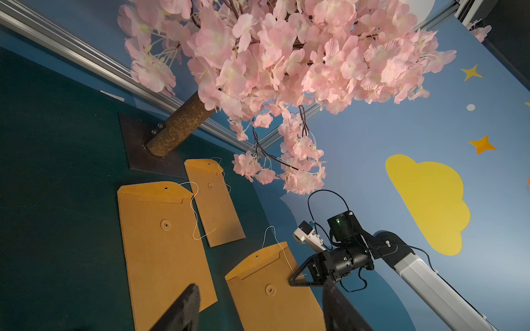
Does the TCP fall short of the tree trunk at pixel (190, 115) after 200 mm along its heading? Yes
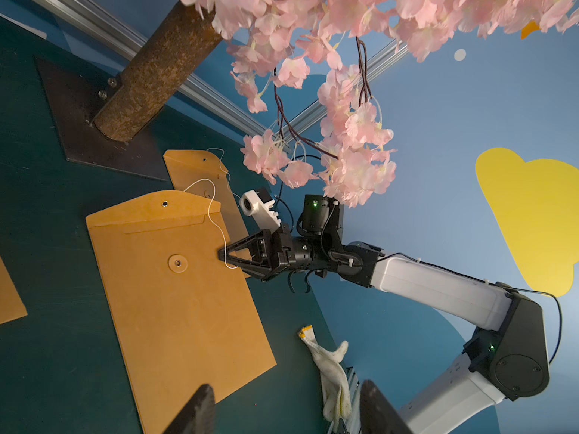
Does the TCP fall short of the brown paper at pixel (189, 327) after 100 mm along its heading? Yes
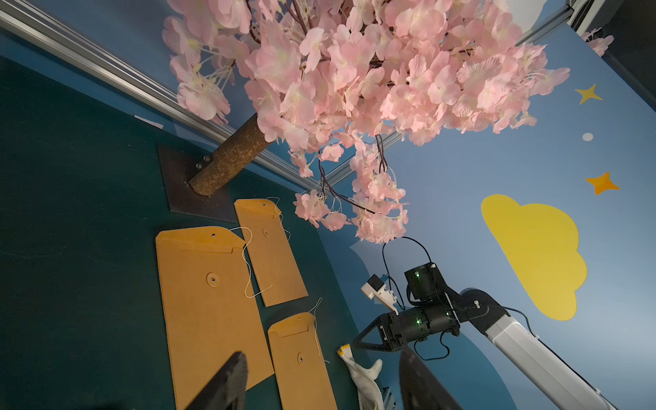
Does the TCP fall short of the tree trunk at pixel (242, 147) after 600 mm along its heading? No
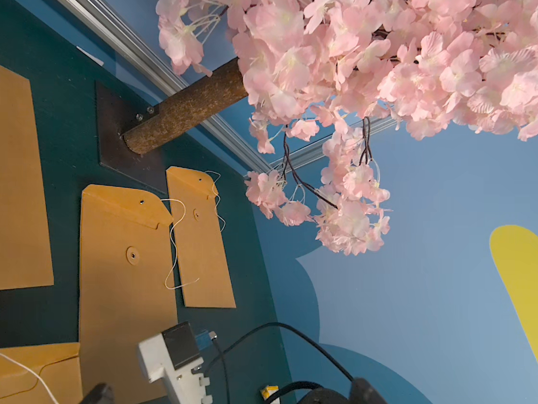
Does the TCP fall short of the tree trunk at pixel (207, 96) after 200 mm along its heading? Yes
